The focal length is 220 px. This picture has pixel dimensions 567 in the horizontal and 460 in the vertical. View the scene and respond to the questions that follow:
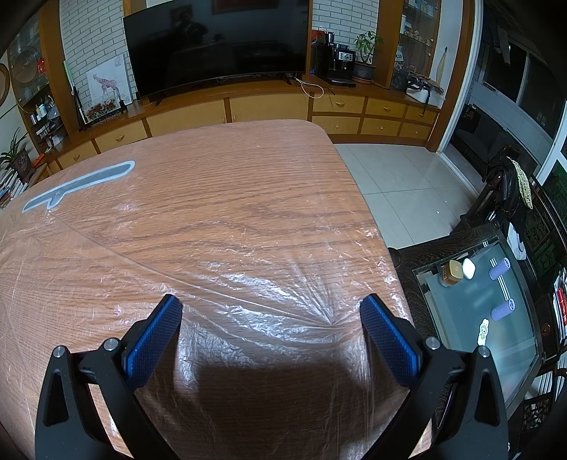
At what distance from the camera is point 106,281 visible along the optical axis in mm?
119

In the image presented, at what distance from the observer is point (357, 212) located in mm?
154

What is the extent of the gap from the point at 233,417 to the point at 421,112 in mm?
2317

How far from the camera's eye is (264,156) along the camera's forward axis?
19.2 cm

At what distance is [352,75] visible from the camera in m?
1.26

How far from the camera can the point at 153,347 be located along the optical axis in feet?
0.24

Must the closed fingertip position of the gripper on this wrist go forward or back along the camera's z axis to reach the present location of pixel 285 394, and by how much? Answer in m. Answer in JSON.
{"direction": "back", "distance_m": 0.042}

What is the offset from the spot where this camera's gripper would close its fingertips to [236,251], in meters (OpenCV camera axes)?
(-0.024, -0.029, 0.006)

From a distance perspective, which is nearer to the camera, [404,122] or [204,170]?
[204,170]

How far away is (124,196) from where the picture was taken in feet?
0.55

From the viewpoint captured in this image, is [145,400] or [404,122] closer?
[145,400]

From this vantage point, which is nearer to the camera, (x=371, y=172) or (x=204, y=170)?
(x=204, y=170)

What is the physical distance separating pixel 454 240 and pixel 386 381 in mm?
578

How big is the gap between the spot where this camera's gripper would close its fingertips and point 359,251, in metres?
0.06

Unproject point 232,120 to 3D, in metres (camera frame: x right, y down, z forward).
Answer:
(-0.286, -0.812, 1.325)

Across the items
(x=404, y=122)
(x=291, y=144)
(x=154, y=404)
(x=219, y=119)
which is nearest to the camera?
(x=154, y=404)

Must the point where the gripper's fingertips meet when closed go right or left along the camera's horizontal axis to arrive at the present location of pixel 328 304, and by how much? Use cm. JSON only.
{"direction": "right", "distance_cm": 2.9}

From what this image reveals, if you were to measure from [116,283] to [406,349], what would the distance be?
0.17 metres

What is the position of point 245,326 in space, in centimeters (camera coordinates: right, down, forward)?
(-1.5, 4.6, 10.8)

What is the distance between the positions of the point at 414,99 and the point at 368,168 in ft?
3.17

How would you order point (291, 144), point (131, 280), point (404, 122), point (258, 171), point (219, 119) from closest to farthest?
point (131, 280), point (258, 171), point (291, 144), point (219, 119), point (404, 122)

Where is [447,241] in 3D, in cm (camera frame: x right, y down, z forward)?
(46.7, 0.6, 45.4)

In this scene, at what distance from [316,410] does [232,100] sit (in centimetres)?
151.9

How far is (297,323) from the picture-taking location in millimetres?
109

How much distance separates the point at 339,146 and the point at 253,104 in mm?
781

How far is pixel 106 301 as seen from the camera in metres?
0.11

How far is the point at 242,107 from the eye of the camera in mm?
1256
